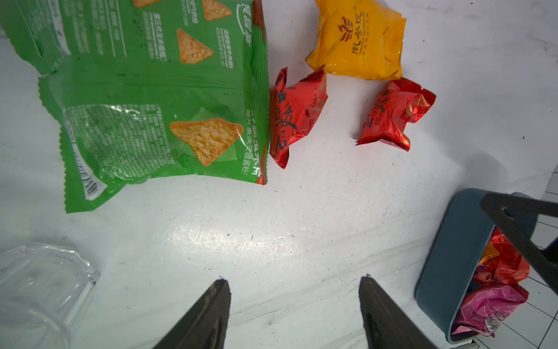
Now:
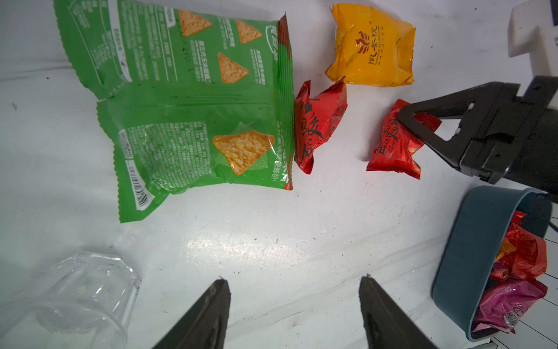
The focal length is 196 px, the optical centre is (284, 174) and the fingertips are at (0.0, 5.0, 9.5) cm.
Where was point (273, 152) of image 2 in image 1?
[242, 143]
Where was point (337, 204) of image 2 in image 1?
[318, 201]
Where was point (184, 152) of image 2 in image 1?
[137, 138]
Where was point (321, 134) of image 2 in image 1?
[295, 126]
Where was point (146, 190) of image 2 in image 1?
[95, 178]
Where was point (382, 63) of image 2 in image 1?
[366, 53]
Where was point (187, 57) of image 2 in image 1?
[139, 30]
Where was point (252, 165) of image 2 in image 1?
[220, 156]
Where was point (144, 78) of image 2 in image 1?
[84, 51]
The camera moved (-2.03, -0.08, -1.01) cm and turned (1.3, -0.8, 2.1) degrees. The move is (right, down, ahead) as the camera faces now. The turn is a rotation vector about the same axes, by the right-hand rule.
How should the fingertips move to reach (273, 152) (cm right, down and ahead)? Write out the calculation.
Same point in image 1: (242, 143)
Lens distortion: small
Without the rotation = (242, 143) rotated by (-1.3, 0.8, -2.1) degrees = (244, 149)
Disparity in x = 244 - 273 = -29 px
Pixels from centre = 244 - 284 = -40 px
Depth = (focal length × move right - pixels from centre × move ahead) / disparity = (196 × (-2.03) - (-40) × (-1.01)) / (-29) = (-397.88 - 40.4) / (-29) = -438.28 / (-29) = 15.1 cm
Right of the camera = (x - centre x) × depth / focal length = (273 - 284) × 15.1 / 196 = -0.8 cm
Down from the camera = (y - centre y) × depth / focal length = (152 - 174) × 15.1 / 196 = -1.7 cm
From the fingertips = (right, down, depth) - fingertips = (-0.8, -1.7, 15.1) - (0.0, 5.0, 9.5) = (-0.8, -6.7, 5.6) cm
Would closing now pinch that exact spot? no
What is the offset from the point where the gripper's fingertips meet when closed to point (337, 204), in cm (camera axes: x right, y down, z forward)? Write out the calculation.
Same point in image 1: (318, 201)
Lens distortion: small
Without the rotation = (318, 201) rotated by (-1.3, 0.8, -2.1) degrees = (322, 204)
Disparity in x = 322 - 337 = -15 px
Pixels from centre = 322 - 284 = 38 px
Depth = (focal length × move right - pixels from centre × move ahead) / disparity = (196 × (-2.03) - 38 × (-1.01)) / (-15) = (-397.88 - (-38.38)) / (-15) = -359.5 / (-15) = 24.0 cm
Right of the camera ≈ 6.5 cm
Down from the camera ≈ 3.4 cm
From the fingertips = (right, down, depth) - fingertips = (6.5, 3.4, 24.0) - (0.0, 5.0, 9.5) = (6.5, -1.6, 14.5) cm
Would closing now pinch that exact spot? no
